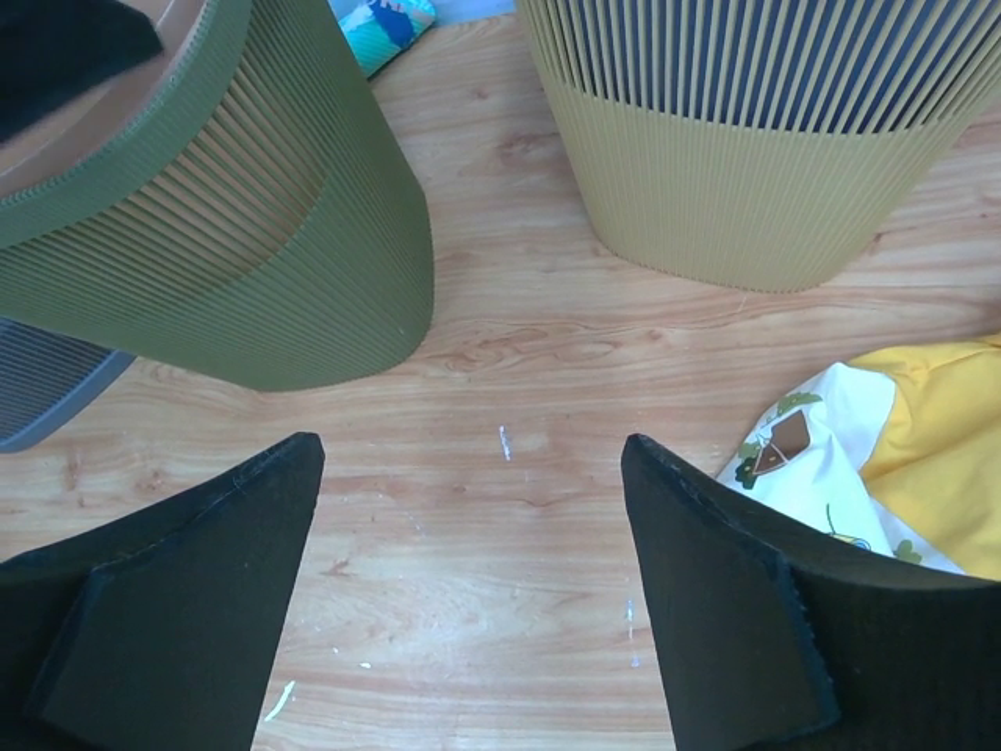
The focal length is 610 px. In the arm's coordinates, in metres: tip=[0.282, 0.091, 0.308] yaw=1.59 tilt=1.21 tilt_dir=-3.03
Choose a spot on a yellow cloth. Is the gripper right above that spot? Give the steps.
Yellow cloth: pixel (932, 468)
Spot straight below the gripper: (591, 533)
Error right in the picture ≈ 0.197 m
Error up in the picture ≈ 0.027 m
Picture right, in the arm's axes = (cos(yaw), sin(yaw)) = (cos(1.59), sin(1.59)) = (-0.019, 1.000)
Picture up, in the arm's axes = (-sin(yaw), cos(yaw)) = (-1.000, -0.019)
Move = error right · picture right + error up · picture up = 0.197 · (-0.019, 1.000) + 0.027 · (-1.000, -0.019) = (-0.031, 0.196) m
Target = tip + move = (0.282, 0.091) + (-0.031, 0.196) = (0.251, 0.287) m
Length of the move = √((-0.031)² + 0.196²) = 0.198 m
Lined up (within 0.02 m)? 0.198 ≥ 0.02, so no
